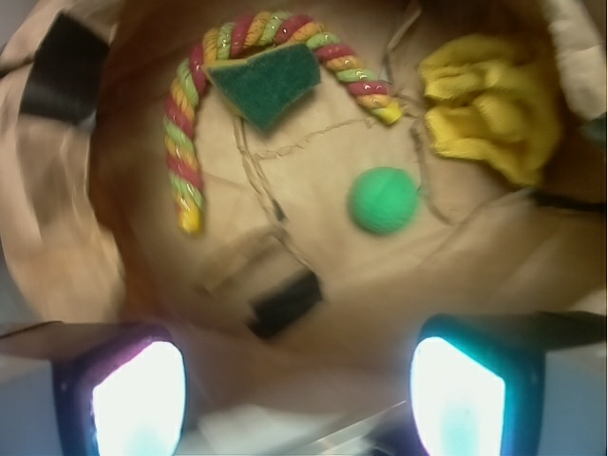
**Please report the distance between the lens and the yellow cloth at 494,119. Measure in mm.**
It's 167 millimeters away.

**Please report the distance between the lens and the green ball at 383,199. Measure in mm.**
It's 177 millimeters away.

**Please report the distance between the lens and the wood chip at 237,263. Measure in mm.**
It's 186 millimeters away.

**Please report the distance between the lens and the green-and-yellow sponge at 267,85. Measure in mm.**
It's 170 millimeters away.

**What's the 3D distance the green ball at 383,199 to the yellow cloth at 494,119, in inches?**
3.0 inches or so.

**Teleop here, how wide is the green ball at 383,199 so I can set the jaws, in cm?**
Around 4.1 centimeters across.

